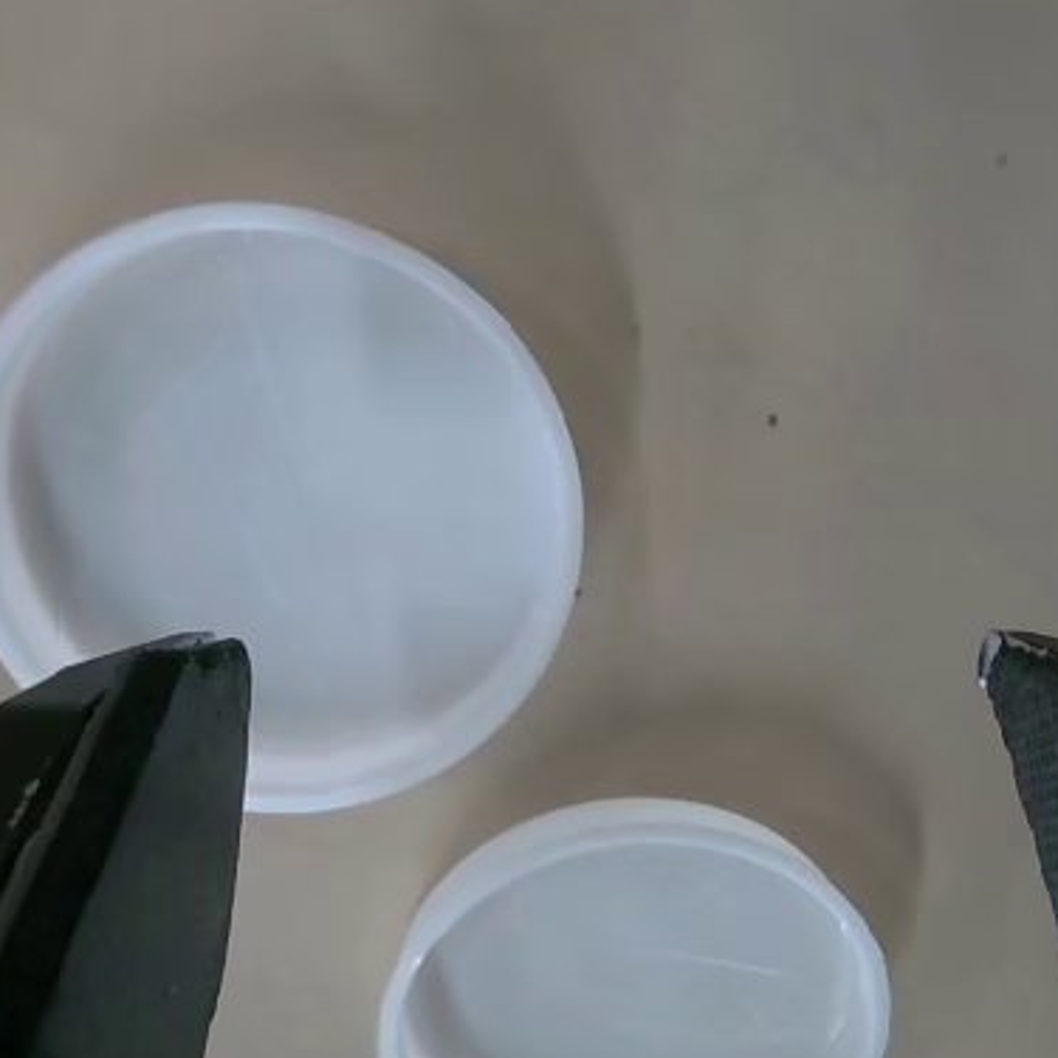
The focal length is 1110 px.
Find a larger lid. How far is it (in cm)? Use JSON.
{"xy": [266, 495], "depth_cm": 11.4}
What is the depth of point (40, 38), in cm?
9.7
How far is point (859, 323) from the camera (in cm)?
11.1
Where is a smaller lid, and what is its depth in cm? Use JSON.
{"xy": [630, 1000], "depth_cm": 13.7}
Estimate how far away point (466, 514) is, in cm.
11.6
